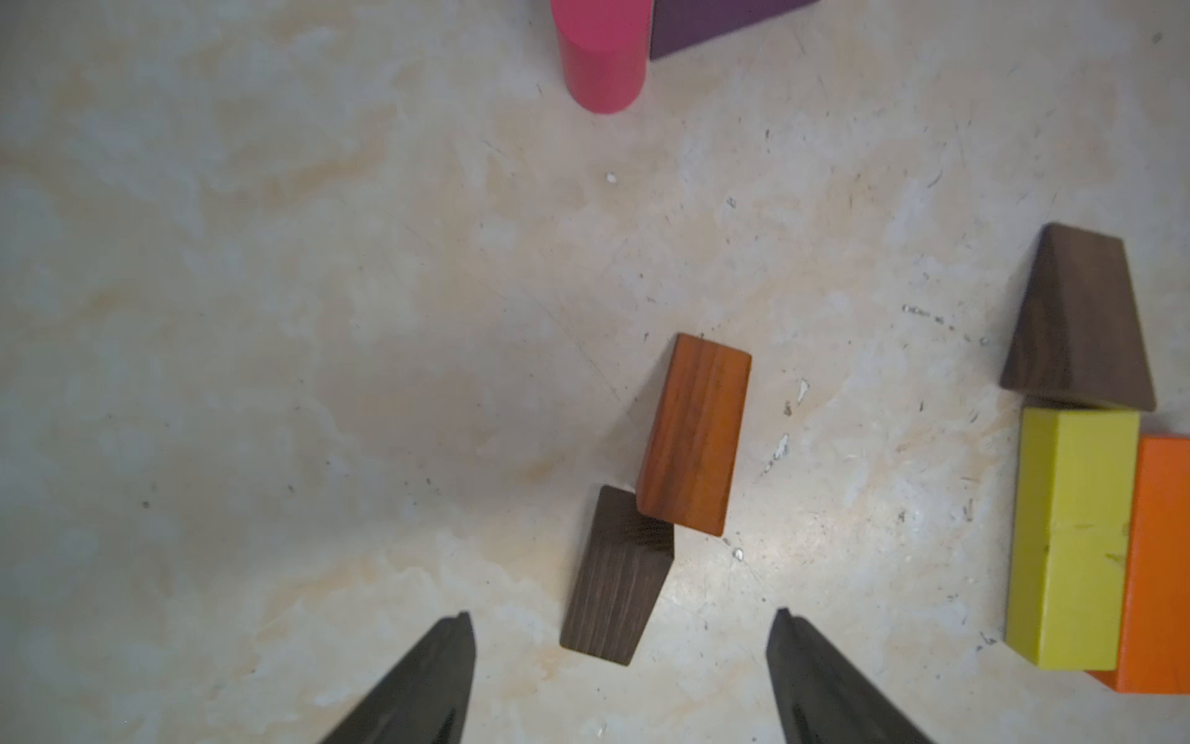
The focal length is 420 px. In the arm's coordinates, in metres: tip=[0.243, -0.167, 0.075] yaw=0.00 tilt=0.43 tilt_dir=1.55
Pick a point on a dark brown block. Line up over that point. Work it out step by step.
Dark brown block: at (618, 580)
Spot straight below the gripper: (608, 546)
Gap right in the picture ≈ 0.003 m
Gap up in the picture ≈ -0.013 m
Picture right, in the arm's axes = (cos(yaw), sin(yaw)) = (cos(0.00), sin(0.00)) = (1.000, 0.000)
Picture up, in the arm's axes = (-sin(yaw), cos(yaw)) = (0.000, 1.000)
Move = gap right * picture right + gap up * picture up = 0.003 * (1.000, 0.000) + (-0.013) * (0.000, 1.000) = (0.003, -0.013) m
Goal = tip + move = (0.243, -0.167) + (0.003, -0.013) = (0.246, -0.180) m
Distance to move = sqrt(0.003^2 + (-0.013)^2) = 0.013 m
Already lined up (within 0.02 m)? 0.013 < 0.02, so yes
